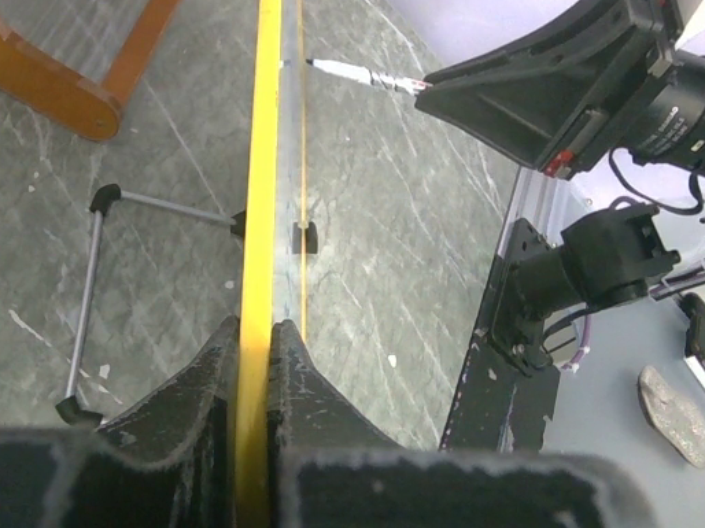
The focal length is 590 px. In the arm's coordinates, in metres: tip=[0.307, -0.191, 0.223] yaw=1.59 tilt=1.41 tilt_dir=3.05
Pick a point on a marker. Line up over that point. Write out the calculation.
Marker: at (413, 85)
Where the gripper would land: (39, 454)
Offset right in the image ~ 0.140 m
Offset up in the image ~ 0.207 m
Image right, in the arm's axes = (cos(yaw), sin(yaw)) = (cos(1.59), sin(1.59)) = (-0.019, 1.000)
Image up, in the arm's axes = (-sin(yaw), cos(yaw)) = (-1.000, -0.019)
Move = offset right * image right + offset up * image up = 0.140 * (-0.019, 1.000) + 0.207 * (-1.000, -0.019) = (-0.210, 0.136) m
Target = tip + move = (0.307, -0.191) + (-0.210, 0.136) = (0.097, -0.055) m
Length of the move = sqrt((-0.210)**2 + 0.136**2) = 0.250 m
Already lined up (within 0.02 m)? 0.250 >= 0.02, so no
